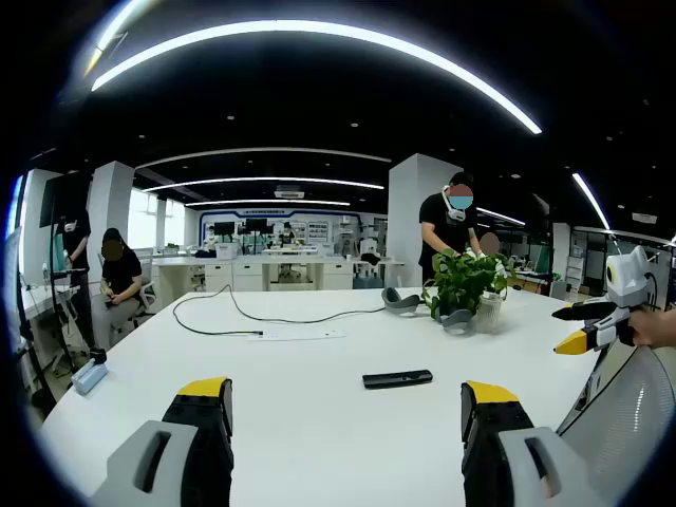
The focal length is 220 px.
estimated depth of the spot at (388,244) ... 156in
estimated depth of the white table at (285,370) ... 18in
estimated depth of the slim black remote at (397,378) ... 16in
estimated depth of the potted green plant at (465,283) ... 28in
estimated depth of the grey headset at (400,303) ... 33in
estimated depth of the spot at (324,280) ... 113in
